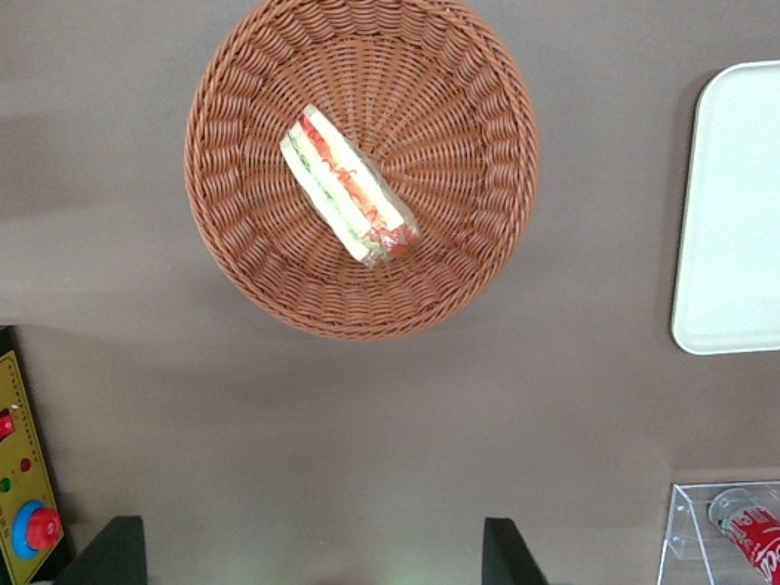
How far away along the pointing direction is the round reddish-brown wicker basket @ (246,238) from the gripper fingertips?
Looks like 38.2 centimetres.

Which way should I jog the tool to line it up with the round reddish-brown wicker basket @ (246,238), left or right?
Left, judging by the image.

Estimate how much forward motion is left before the fingertips come level with the sandwich @ (349,189).
Close to 29.9 centimetres.

